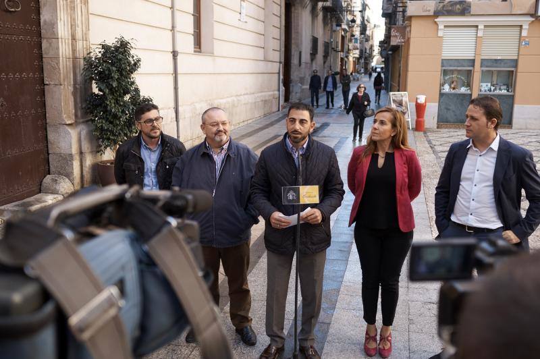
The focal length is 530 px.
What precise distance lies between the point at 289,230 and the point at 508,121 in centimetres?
1648

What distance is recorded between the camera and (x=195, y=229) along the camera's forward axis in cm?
143

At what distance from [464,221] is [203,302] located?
3.04 metres

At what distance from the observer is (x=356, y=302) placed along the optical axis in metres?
4.87

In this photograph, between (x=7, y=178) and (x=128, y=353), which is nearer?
(x=128, y=353)

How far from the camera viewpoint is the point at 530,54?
17.1 metres

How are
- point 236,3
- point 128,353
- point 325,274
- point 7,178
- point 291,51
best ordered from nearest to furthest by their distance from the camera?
point 128,353
point 325,274
point 7,178
point 236,3
point 291,51

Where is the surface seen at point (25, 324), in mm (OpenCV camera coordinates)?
(-433, 256, 936)

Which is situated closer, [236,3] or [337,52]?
[236,3]

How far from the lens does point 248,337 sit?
13.6 feet

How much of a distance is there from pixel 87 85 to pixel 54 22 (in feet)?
3.37

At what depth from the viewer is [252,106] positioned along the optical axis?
18.6 meters

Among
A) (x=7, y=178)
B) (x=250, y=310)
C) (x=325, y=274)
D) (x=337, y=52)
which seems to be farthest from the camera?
(x=337, y=52)

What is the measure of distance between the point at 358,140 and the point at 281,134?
7.23 feet

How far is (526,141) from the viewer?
14.9 meters

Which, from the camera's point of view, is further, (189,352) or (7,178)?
(7,178)

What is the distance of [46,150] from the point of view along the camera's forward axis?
769cm

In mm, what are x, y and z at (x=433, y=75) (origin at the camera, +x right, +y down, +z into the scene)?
(5468, -3498, 17750)

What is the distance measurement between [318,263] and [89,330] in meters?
2.98

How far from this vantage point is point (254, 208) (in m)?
4.15

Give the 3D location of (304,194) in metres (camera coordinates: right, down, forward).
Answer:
(0.23, 0.10, 3.52)

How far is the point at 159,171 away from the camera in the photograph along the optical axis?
172 inches

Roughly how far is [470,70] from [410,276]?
58.5 ft
